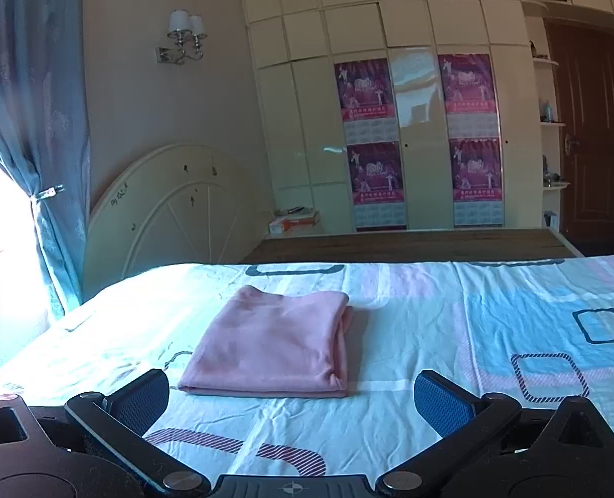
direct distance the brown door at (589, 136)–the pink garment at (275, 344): 3.484 meters
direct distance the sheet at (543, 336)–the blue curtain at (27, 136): 1.285 meters
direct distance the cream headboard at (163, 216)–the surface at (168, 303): 0.806 meters
